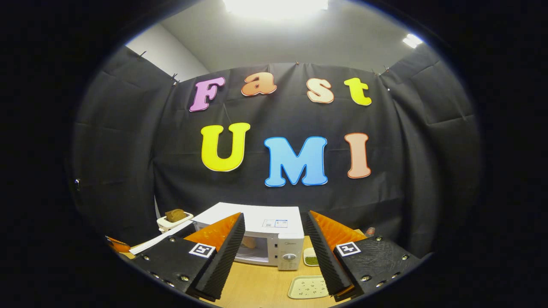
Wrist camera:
### Out of point (275, 170) and point (210, 65), which one is the farther away?
point (210, 65)

### Are the camera and point (162, 168) separated by more than 51 cm?
yes

### In this picture, how far from the camera is point (299, 131) (centimeters)? Leave out the unit.
75.3

### How far apart are point (275, 170) and point (162, 168) in real space, point to point (centimeters)? Leave out the unit.
78.2

### So how far is point (335, 214) from point (221, 179) (centimeters)? Leave out the unit.
69.9

